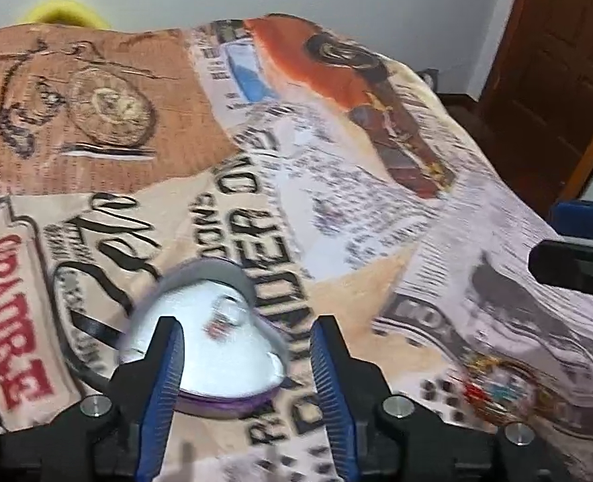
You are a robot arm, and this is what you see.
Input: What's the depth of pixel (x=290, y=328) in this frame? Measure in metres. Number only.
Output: 0.286
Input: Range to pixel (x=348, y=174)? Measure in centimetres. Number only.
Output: 40.6
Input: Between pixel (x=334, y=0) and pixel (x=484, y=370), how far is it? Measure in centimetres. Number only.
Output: 155.0
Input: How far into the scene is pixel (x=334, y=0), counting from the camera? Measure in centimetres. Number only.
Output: 141.4
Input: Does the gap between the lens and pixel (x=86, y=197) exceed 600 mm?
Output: No
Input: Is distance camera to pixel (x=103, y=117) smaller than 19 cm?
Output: No
